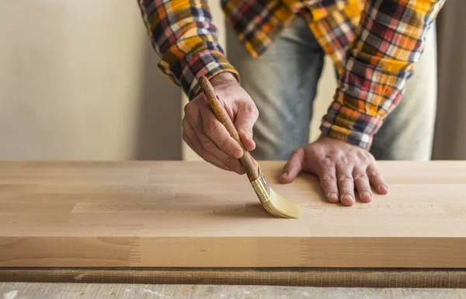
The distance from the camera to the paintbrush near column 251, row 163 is 111 centimetres.
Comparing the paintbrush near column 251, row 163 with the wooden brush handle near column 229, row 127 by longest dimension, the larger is the paintbrush.
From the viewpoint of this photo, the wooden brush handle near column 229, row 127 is 112 centimetres away.
